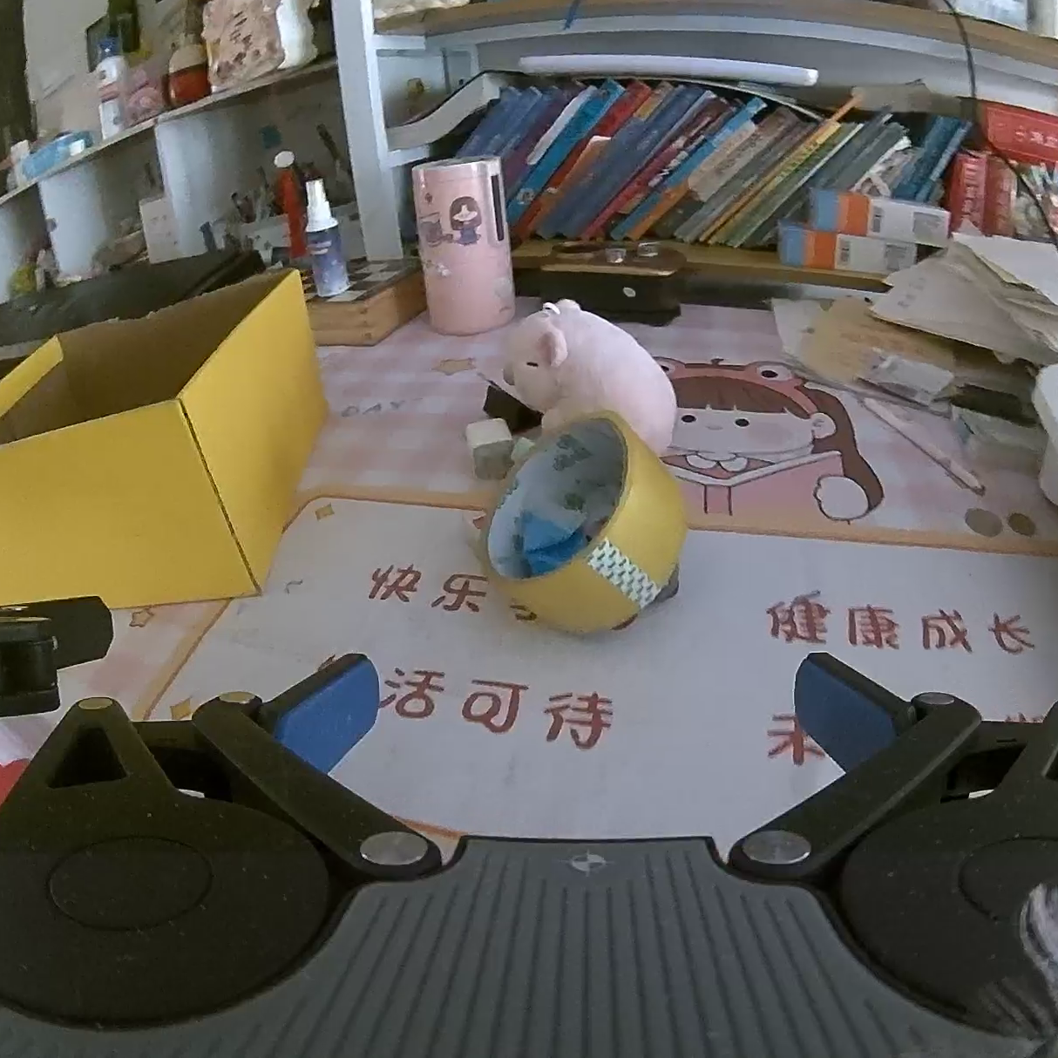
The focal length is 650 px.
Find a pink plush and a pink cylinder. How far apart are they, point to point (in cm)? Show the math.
Pink plush: pixel (571, 363), depth ≈ 34.3 cm
Pink cylinder: pixel (459, 198), depth ≈ 51.5 cm
Offset across the image ≈ 21.6 cm
Depth offset = 51.5 - 34.3 = 17.2 cm
Straight-line distance = √(offset across the image² + depth offset²) = √(21.6² + 17.2²) = 27.6 cm
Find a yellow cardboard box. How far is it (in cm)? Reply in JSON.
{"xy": [135, 462], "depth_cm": 25.4}
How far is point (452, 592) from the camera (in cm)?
31.2
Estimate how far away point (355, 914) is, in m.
0.045
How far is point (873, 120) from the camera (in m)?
0.553
